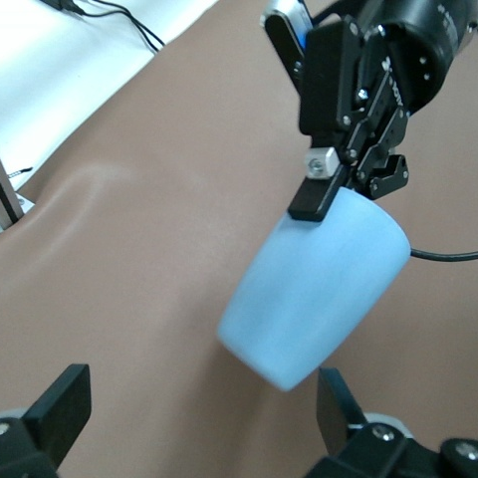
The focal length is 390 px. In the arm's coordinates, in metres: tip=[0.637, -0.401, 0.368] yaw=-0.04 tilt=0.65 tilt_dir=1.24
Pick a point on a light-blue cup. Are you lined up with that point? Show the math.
Light-blue cup: at (316, 278)
Going straight down, the gripper lands at: (160, 441)
Offset right in the picture ≈ 0.056 m
Offset up in the picture ≈ 0.055 m
Picture right, in the arm's axes = (cos(yaw), sin(yaw)) = (cos(-0.04), sin(-0.04)) = (0.999, -0.040)
Picture up, in the arm's axes = (-sin(yaw), cos(yaw)) = (0.040, 0.999)
Move = offset right · picture right + offset up · picture up = 0.056 · (0.999, -0.040) + 0.055 · (0.040, 0.999) = (0.058, 0.053) m
Target = tip + move = (0.637, -0.401) + (0.058, 0.053) = (0.695, -0.348) m
Length of the move = √(0.058² + 0.053²) = 0.079 m
Lined up (within 0.02 m)? 0.079 ≥ 0.02, so no
